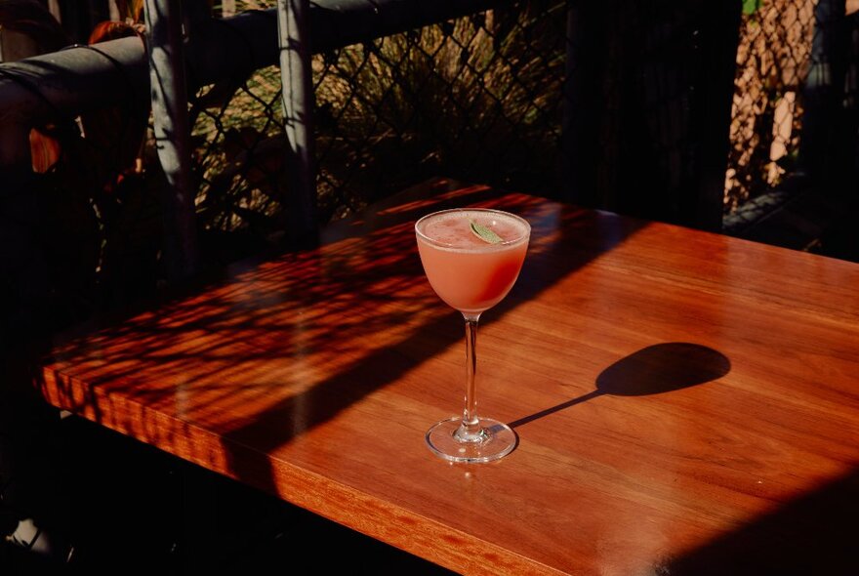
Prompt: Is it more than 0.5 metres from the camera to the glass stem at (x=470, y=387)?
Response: Yes.

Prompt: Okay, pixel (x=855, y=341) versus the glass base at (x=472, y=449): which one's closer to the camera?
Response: glass base at (x=472, y=449)

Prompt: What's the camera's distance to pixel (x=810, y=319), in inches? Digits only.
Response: 48.6

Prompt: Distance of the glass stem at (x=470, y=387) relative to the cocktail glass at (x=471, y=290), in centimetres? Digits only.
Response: 6.8

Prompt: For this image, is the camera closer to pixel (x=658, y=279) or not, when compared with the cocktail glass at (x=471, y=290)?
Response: No.

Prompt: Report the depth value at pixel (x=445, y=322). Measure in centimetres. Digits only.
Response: 121.9

